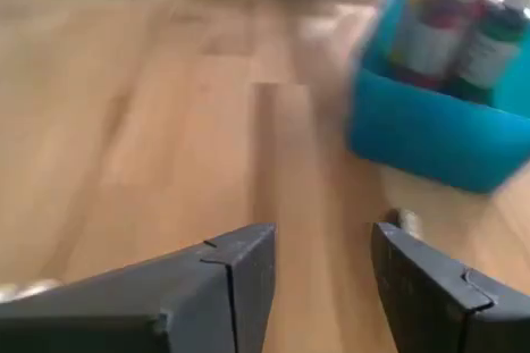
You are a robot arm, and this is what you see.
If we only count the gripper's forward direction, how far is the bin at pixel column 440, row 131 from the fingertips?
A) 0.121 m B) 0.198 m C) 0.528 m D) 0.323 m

A

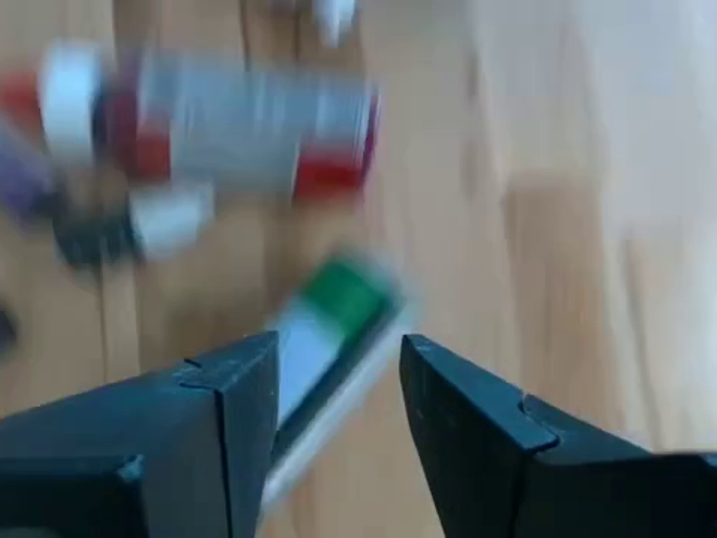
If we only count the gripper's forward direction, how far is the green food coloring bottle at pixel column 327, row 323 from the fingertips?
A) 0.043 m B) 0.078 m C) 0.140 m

A

